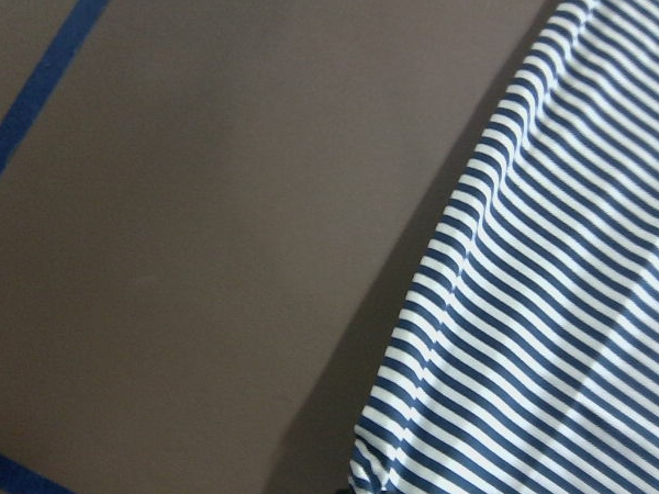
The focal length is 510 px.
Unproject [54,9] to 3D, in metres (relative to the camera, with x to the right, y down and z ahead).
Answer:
(-0.103, -0.089, 0.191)

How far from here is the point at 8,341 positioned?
17.8 centimetres

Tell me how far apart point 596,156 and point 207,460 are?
0.186 m

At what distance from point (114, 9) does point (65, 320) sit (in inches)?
4.58

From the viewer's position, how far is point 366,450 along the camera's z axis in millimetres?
172

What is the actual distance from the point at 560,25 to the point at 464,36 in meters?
0.041

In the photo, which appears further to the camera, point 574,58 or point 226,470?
point 574,58

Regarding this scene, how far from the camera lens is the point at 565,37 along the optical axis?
0.202 meters

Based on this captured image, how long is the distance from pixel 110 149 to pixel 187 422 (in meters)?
0.101

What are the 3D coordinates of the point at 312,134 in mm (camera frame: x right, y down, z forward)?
(-6, -42, 190)

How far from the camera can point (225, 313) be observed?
182mm

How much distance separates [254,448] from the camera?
0.582 feet

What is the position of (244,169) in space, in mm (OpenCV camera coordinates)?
(-31, -28, 187)

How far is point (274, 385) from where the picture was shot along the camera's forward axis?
18.0cm

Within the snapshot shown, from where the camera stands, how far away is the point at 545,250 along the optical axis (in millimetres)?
193

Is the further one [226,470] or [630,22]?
[630,22]

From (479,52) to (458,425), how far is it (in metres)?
0.139

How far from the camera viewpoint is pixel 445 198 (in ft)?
0.625

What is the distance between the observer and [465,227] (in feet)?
0.615

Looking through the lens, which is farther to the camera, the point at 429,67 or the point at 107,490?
the point at 429,67
